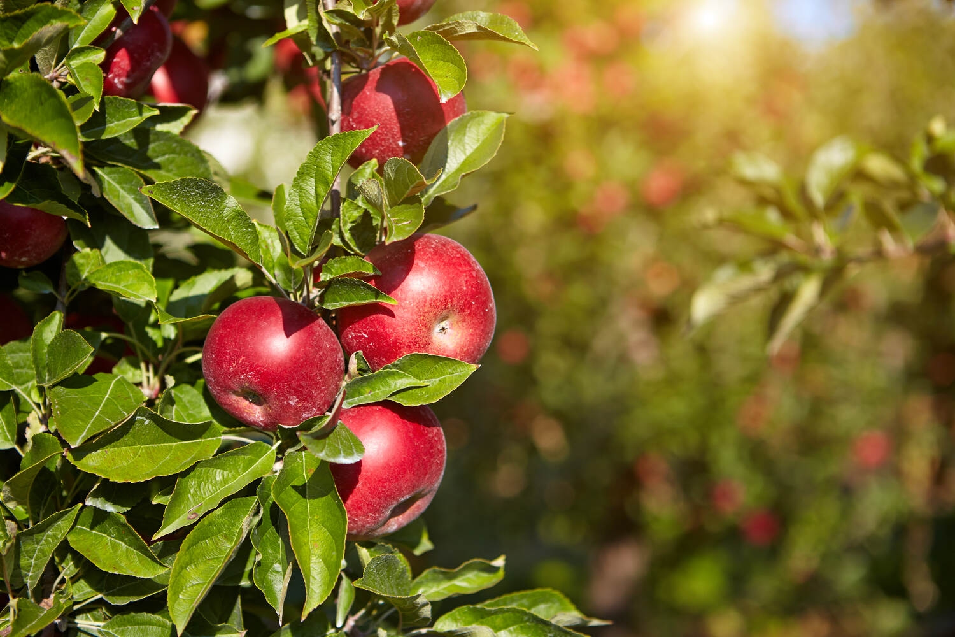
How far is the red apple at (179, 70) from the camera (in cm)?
131.8
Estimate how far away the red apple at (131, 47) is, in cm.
120.3
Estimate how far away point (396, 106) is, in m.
1.200
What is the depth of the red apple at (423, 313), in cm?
117.5
